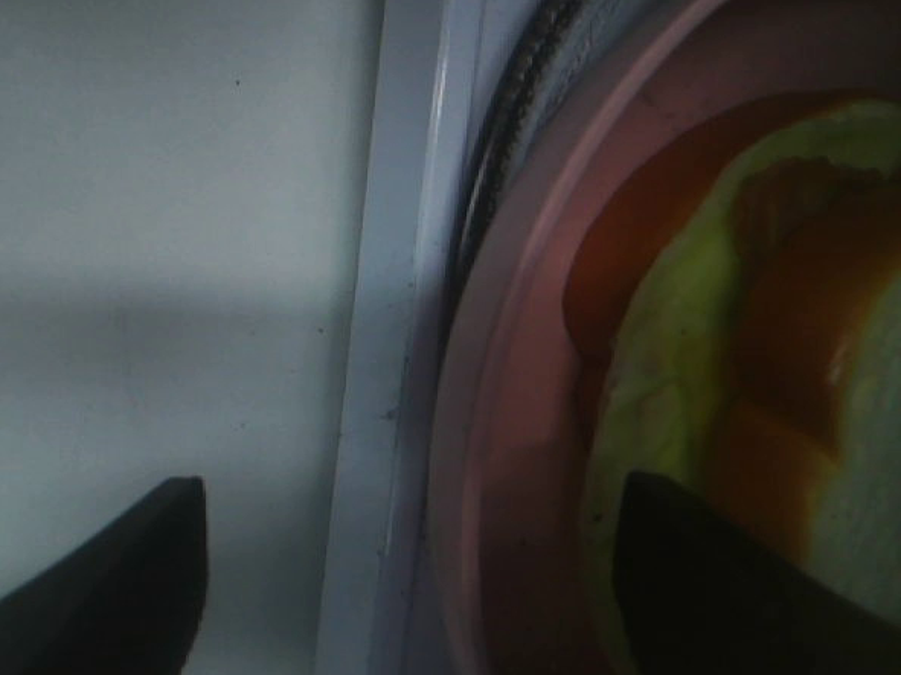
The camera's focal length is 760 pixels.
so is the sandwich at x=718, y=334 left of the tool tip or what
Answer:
no
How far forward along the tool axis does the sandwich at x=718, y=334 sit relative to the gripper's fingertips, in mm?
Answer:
The along-axis distance from the fingertips to the sandwich at x=718, y=334 works out to 35 millimeters.
